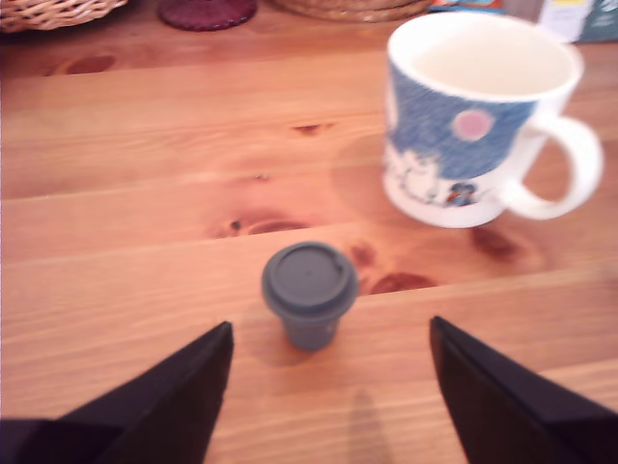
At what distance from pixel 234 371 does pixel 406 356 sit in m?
0.07

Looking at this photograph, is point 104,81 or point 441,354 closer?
point 441,354

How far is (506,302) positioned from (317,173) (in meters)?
0.12

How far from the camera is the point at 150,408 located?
0.08 metres

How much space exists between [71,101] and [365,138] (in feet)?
0.68

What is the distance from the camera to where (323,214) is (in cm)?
23.6

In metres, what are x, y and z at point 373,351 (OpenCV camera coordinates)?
(0.025, 0.051, 0.183)

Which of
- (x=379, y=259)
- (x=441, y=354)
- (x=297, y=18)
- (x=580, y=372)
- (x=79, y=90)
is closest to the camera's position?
(x=441, y=354)

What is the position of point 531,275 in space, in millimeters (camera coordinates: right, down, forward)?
(105, 22, 210)

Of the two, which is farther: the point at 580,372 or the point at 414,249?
the point at 414,249

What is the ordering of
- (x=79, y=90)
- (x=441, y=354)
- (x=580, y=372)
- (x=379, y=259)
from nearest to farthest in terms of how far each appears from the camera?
(x=441, y=354) < (x=580, y=372) < (x=379, y=259) < (x=79, y=90)

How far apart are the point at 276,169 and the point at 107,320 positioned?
0.12 metres

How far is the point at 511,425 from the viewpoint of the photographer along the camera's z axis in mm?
86

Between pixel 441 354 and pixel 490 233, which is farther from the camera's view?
pixel 490 233

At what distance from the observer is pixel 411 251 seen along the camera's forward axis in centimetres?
21.9

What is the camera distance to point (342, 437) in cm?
16.0

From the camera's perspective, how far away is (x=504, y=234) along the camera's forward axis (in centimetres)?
22.8

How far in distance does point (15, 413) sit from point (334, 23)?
372 mm

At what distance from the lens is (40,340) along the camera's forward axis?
18.5cm

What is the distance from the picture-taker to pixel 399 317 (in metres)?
0.19

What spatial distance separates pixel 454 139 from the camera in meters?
0.19

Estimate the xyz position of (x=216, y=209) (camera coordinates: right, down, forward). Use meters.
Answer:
(-0.052, -0.012, 0.238)

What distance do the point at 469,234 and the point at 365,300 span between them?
0.231 feet
